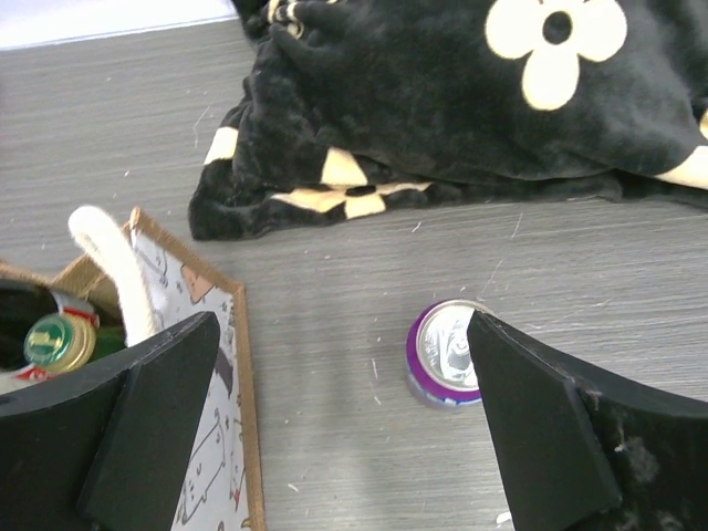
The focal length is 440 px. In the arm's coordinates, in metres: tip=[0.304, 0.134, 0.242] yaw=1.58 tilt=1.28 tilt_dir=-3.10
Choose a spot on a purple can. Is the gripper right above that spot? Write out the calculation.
Purple can: pixel (440, 370)
Where the gripper would land: (379, 399)
Gap right in the picture ≈ 0.042 m
Gap up in the picture ≈ 0.004 m
Picture right, in the arm's axes = (cos(yaw), sin(yaw)) = (cos(1.58), sin(1.58)) = (-0.009, 1.000)
Picture up, in the arm's axes = (-sin(yaw), cos(yaw)) = (-1.000, -0.009)
Move = gap right × picture right + gap up × picture up = 0.042 × (-0.009, 1.000) + 0.004 × (-1.000, -0.009) = (-0.004, 0.042) m
New position = tip + move = (0.304, 0.134) + (-0.004, 0.042) = (0.300, 0.176) m
Distance to move = √((-0.004)² + 0.042²) = 0.042 m
Lined up (within 0.02 m)? 0.042 ≥ 0.02, so no
